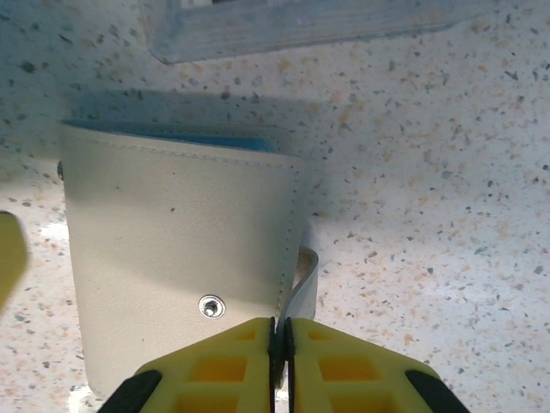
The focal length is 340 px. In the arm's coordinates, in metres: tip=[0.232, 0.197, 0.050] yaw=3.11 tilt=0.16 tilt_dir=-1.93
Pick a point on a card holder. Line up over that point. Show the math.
Card holder: pixel (186, 218)
Going straight down, the gripper lands at: (278, 307)
Offset right in the image ≈ -0.027 m
Offset up in the image ≈ 0.028 m
Image right, in the arm's axes = (cos(yaw), sin(yaw)) = (cos(3.11), sin(3.11)) = (-1.000, 0.032)
Image up, in the arm's axes = (-sin(yaw), cos(yaw)) = (-0.032, -1.000)
Move = offset right × image right + offset up × image up = -0.027 × (-1.000, 0.032) + 0.028 × (-0.032, -1.000) = (0.026, -0.029) m
New position = tip + move = (0.232, 0.197) + (0.026, -0.029) = (0.258, 0.168) m
Distance to move = √(0.026² + (-0.029)²) = 0.039 m
Lined up before moving (within 0.02 m)? 0.039 ≥ 0.02, so no
